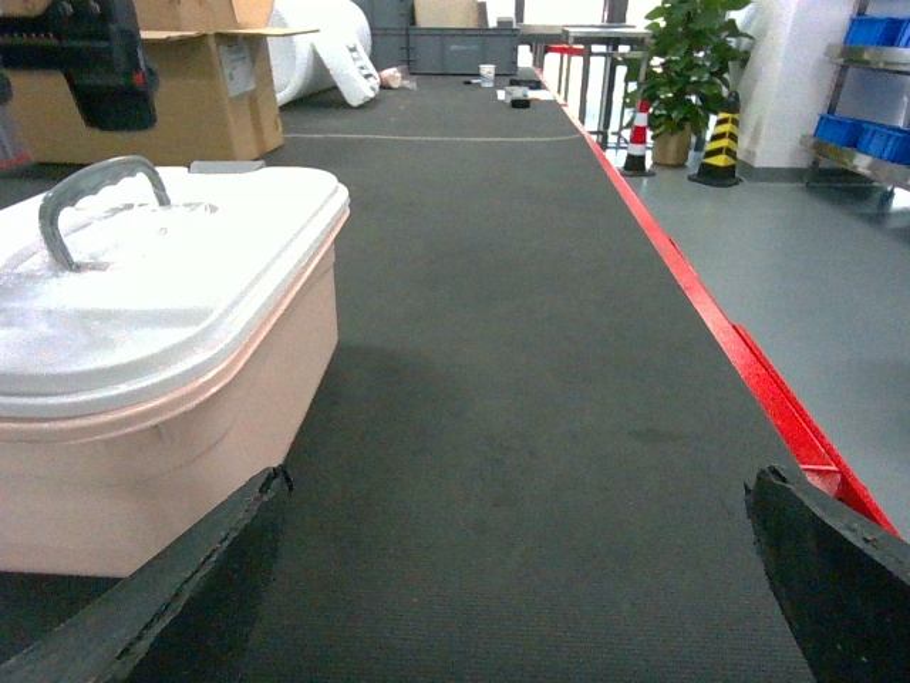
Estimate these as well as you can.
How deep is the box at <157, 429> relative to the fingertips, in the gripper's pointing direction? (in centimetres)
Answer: Approx. 12.3 centimetres.
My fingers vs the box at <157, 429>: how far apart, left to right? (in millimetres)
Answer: It comes to 147 millimetres left.
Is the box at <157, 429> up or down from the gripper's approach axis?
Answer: It's down.
